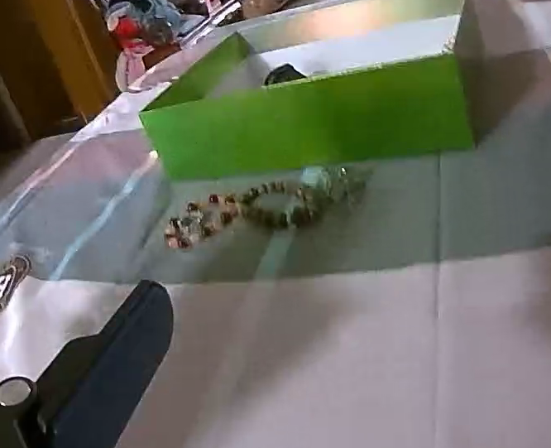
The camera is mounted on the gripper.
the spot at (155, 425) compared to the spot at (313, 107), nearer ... spot at (155, 425)
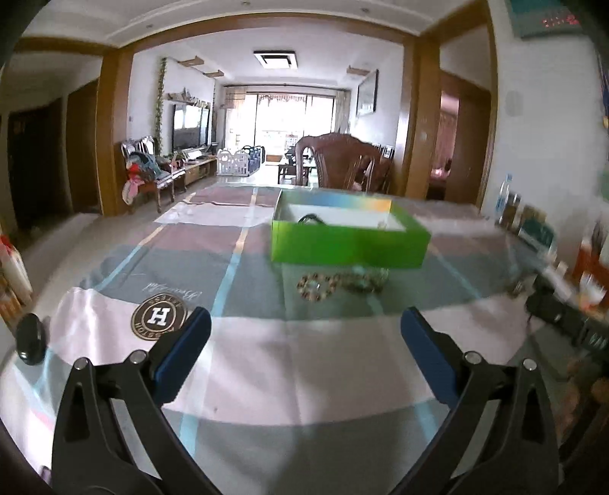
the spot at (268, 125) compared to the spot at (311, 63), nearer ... spot at (311, 63)
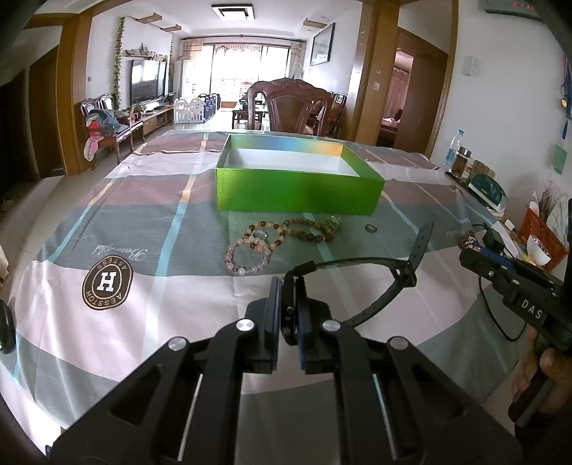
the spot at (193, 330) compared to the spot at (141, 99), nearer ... spot at (193, 330)
